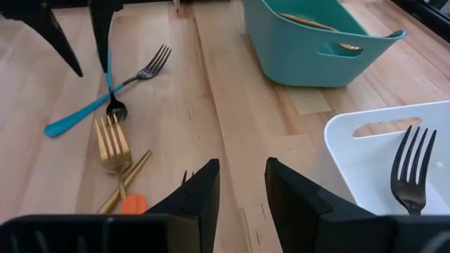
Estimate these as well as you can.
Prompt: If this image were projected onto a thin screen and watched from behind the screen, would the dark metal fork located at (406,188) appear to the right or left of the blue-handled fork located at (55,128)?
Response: left

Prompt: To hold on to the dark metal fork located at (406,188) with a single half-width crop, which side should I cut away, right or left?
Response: left

